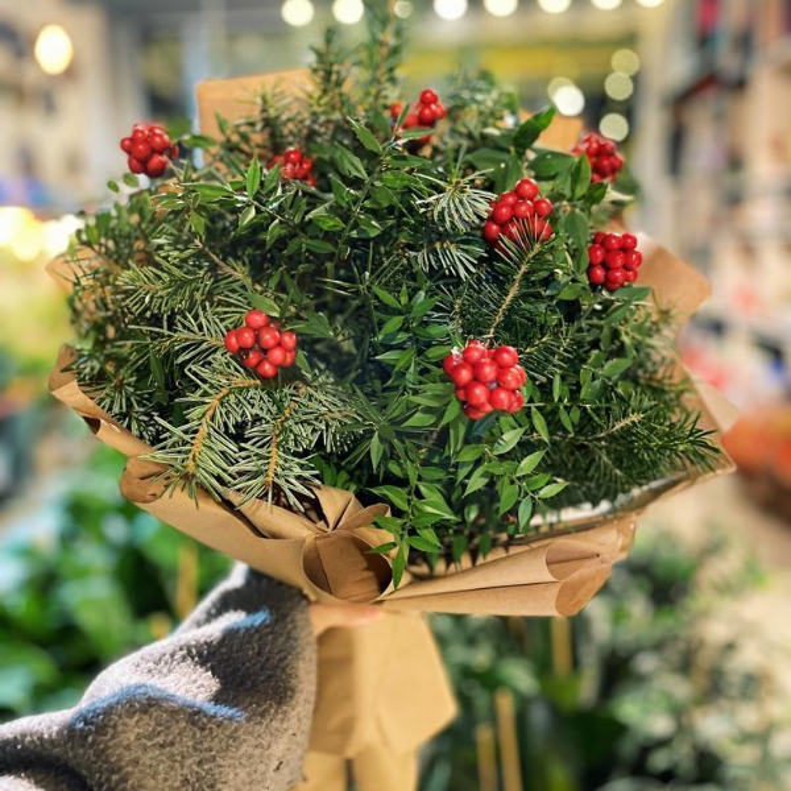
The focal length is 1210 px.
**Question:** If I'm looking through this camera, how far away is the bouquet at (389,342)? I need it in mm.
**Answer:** Approx. 754 millimeters

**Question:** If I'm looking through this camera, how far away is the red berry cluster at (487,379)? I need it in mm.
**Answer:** Approx. 692 millimeters

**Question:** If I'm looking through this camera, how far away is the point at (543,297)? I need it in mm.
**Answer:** Approx. 778 millimeters

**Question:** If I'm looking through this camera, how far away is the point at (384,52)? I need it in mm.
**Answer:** Approx. 903 millimeters

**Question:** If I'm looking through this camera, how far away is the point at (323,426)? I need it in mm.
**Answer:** Approx. 770 millimeters

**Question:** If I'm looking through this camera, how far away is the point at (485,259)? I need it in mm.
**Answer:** Approx. 801 millimeters

